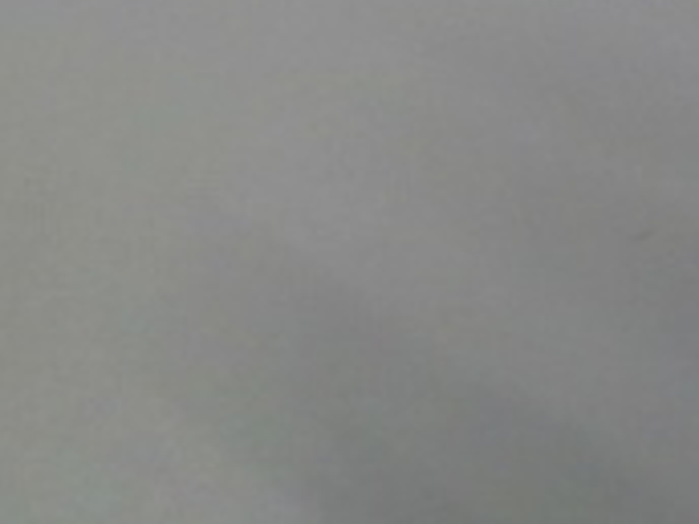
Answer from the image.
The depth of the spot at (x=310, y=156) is 21.1 cm.
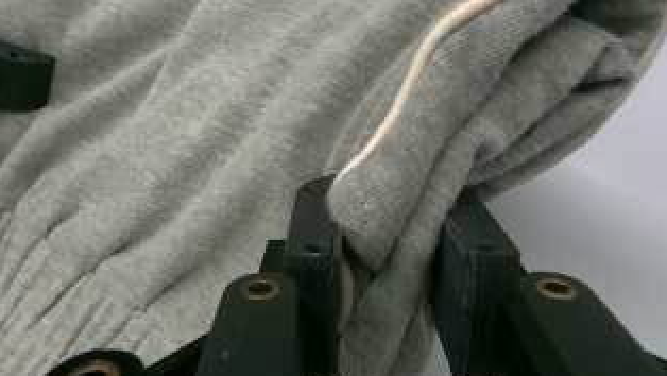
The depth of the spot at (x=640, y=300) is 15.1 cm.
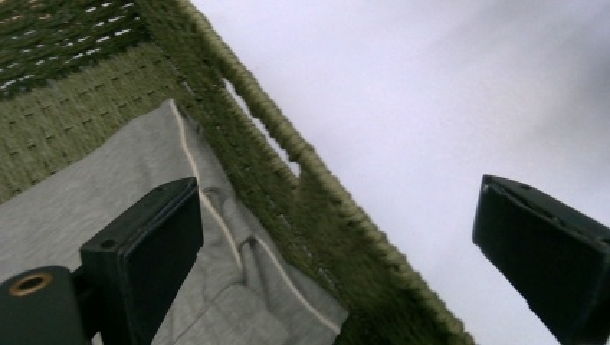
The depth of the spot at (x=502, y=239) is 8.4 cm.
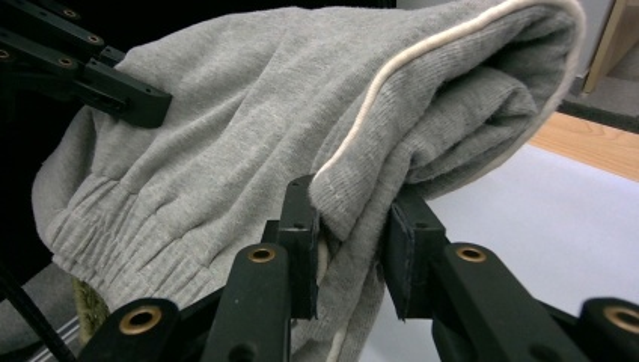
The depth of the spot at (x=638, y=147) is 36.4 cm.
